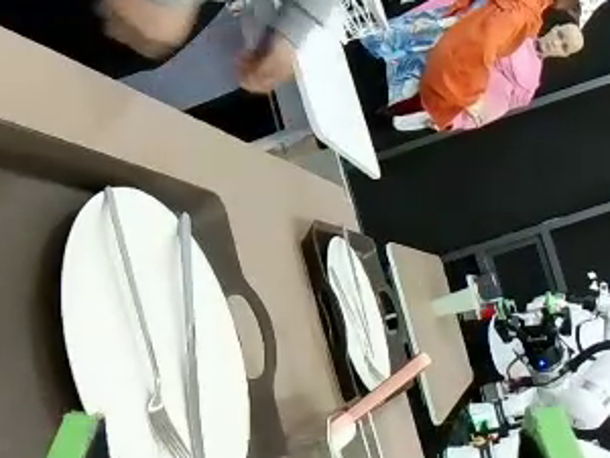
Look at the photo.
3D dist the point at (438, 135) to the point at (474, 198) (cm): 48
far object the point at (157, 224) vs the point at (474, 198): point at (474, 198)
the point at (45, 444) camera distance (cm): 41
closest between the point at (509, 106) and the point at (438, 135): point at (509, 106)
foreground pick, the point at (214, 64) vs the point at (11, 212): point at (11, 212)
